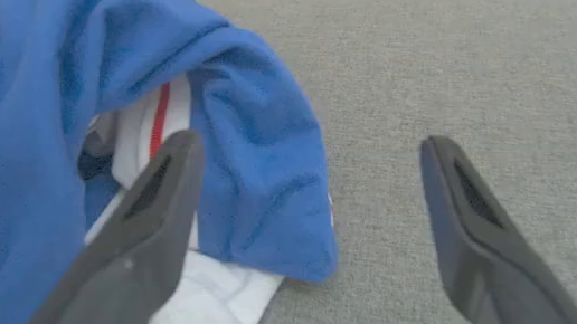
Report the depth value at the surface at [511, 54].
About 30.6 centimetres.

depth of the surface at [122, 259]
I'd say 7.8 centimetres.

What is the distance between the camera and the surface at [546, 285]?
7.6 centimetres or so.

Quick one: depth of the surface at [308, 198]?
Maybe 20.6 centimetres.

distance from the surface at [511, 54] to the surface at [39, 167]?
About 25.3 centimetres apart.

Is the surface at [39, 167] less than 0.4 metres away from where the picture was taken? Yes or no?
Yes.

